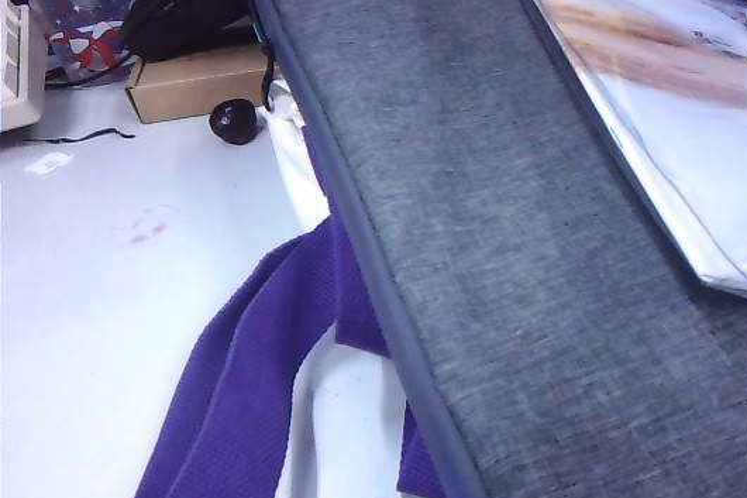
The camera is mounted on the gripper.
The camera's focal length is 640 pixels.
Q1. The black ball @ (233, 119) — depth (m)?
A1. 0.412 metres

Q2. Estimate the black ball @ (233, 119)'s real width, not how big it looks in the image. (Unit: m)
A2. 0.028 metres

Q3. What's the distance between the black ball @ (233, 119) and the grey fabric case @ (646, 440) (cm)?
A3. 35.3 centimetres

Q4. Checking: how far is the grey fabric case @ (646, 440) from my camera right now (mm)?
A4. 144 millimetres

